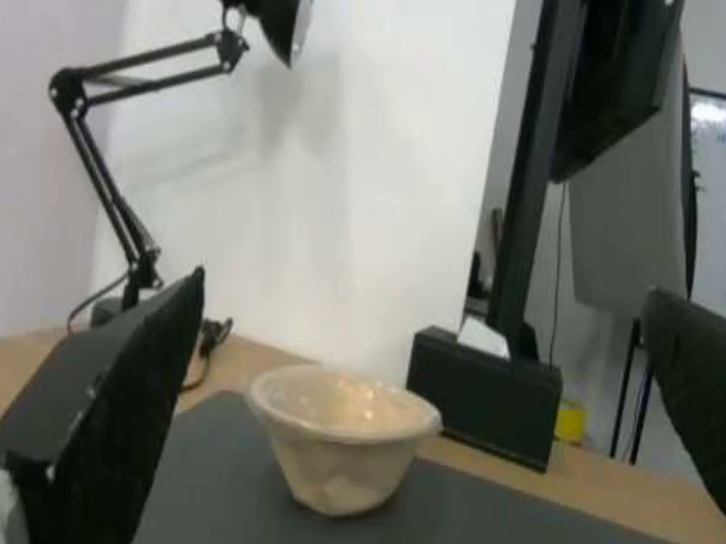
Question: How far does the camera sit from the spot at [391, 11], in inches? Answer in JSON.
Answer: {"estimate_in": 37.6}

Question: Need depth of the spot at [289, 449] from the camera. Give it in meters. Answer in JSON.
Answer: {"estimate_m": 0.455}

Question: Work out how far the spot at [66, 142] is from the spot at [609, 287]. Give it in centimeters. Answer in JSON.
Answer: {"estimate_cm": 176.0}

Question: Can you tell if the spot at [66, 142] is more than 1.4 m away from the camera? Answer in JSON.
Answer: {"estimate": false}

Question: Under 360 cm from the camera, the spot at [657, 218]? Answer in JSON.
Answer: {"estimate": true}

